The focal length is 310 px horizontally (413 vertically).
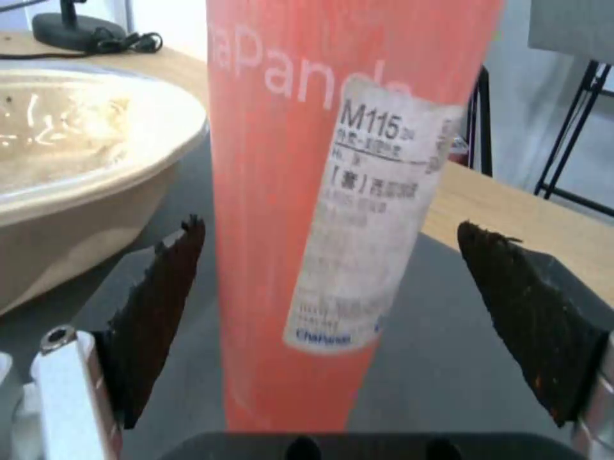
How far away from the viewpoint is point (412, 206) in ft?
0.255

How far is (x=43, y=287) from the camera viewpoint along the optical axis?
0.167 metres

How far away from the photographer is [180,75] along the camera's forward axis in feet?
1.814

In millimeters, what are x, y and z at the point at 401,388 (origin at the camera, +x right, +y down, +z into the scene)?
(60, 76, 196)

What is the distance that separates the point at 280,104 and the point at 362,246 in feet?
0.106

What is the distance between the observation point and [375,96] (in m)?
0.061

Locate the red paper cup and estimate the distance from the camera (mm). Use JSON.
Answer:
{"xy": [333, 210], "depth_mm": 72}

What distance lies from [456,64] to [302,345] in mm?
66

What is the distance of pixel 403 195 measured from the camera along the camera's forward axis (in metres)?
0.074

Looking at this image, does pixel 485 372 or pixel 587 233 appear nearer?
pixel 485 372

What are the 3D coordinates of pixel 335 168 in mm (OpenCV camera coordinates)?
(6, -10, 68)

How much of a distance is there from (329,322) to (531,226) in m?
0.402

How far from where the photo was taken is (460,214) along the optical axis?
0.378 m

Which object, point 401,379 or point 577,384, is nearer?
point 577,384

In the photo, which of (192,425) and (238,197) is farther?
(192,425)

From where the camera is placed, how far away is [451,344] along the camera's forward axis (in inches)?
9.03

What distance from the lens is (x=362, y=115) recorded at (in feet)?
0.205

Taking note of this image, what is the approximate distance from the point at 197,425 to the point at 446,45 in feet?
0.541
